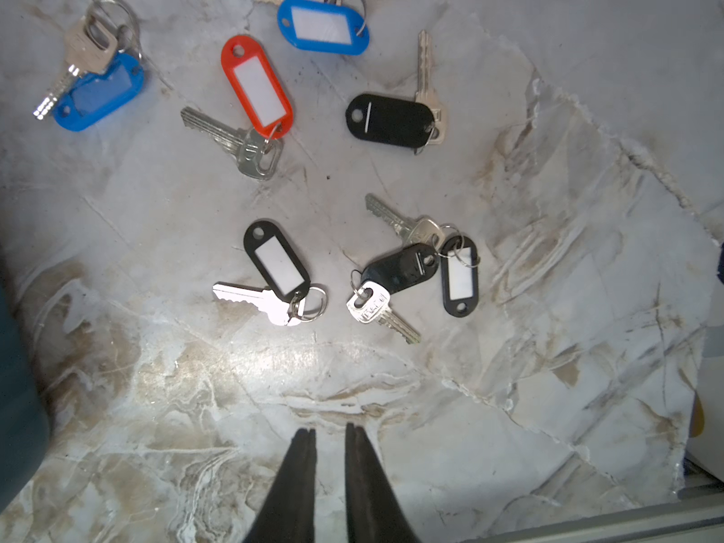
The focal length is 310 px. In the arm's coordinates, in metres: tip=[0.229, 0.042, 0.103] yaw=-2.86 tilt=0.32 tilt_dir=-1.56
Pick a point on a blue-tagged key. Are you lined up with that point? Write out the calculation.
Blue-tagged key: at (321, 27)
Where the gripper would land: (320, 333)
Error right in the picture ≈ -0.002 m
Error up in the picture ≈ 0.149 m
Picture right, in the arm's axes = (cos(yaw), sin(yaw)) = (cos(-2.86), sin(-2.86)) = (-0.961, -0.278)
Picture up, in the arm's axes = (-sin(yaw), cos(yaw)) = (0.278, -0.961)
Move = error right · picture right + error up · picture up = -0.002 · (-0.961, -0.278) + 0.149 · (0.278, -0.961) = (0.043, -0.143) m
Target = tip + move = (0.229, 0.042) + (0.043, -0.143) = (0.272, -0.101) m
Distance to move = √(0.043² + (-0.143)²) = 0.149 m
Lined up (within 0.02 m)? 0.149 ≥ 0.02, so no
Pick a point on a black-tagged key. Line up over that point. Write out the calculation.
Black-tagged key: at (384, 119)
Where the gripper would land: (320, 333)
Error right in the picture ≈ 0.033 m
Error up in the picture ≈ 0.114 m
Picture right, in the arm's axes = (cos(yaw), sin(yaw)) = (cos(-2.86), sin(-2.86)) = (-0.961, -0.278)
Picture up, in the arm's axes = (-sin(yaw), cos(yaw)) = (0.278, -0.961)
Move = error right · picture right + error up · picture up = 0.033 · (-0.961, -0.278) + 0.114 · (0.278, -0.961) = (0.000, -0.119) m
Target = tip + move = (0.229, 0.042) + (0.000, -0.119) = (0.229, -0.077) m
Distance to move = √(0.000² + (-0.119)²) = 0.119 m
Lined up to begin with (within 0.02 m)? 0.119 ≥ 0.02, so no
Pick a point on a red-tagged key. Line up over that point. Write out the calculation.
Red-tagged key: at (245, 64)
Where the gripper would land: (320, 333)
Error right in the picture ≈ -0.039 m
Error up in the picture ≈ 0.136 m
Picture right, in the arm's axes = (cos(yaw), sin(yaw)) = (cos(-2.86), sin(-2.86)) = (-0.961, -0.278)
Picture up, in the arm's axes = (-sin(yaw), cos(yaw)) = (0.278, -0.961)
Move = error right · picture right + error up · picture up = -0.039 · (-0.961, -0.278) + 0.136 · (0.278, -0.961) = (0.075, -0.120) m
Target = tip + move = (0.229, 0.042) + (0.075, -0.120) = (0.304, -0.078) m
Distance to move = √(0.075² + (-0.120)²) = 0.142 m
Lined up to begin with (within 0.02 m)? 0.142 ≥ 0.02, so no
